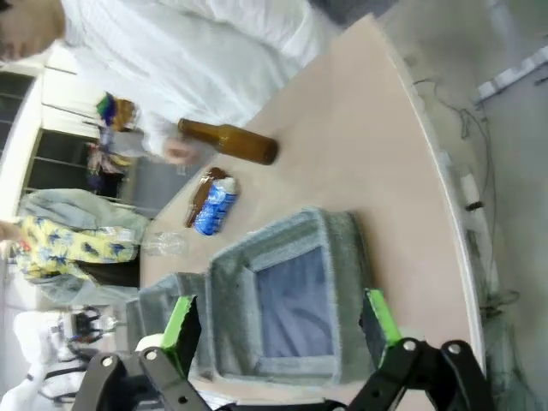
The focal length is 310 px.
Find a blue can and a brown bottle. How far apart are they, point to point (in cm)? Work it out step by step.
Blue can: pixel (221, 197), depth: about 64.6 cm
Brown bottle: pixel (231, 140), depth: about 51.7 cm
Difference across the image: about 9.9 cm
Depth difference = 64.6 - 51.7 = 12.9 cm
Distance = sqrt(difference across the image^2 + depth difference^2) = sqrt(9.9^2 + 12.9^2) = 16.3 cm
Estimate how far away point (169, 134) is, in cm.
70.9
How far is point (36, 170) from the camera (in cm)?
432.1
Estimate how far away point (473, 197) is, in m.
1.025
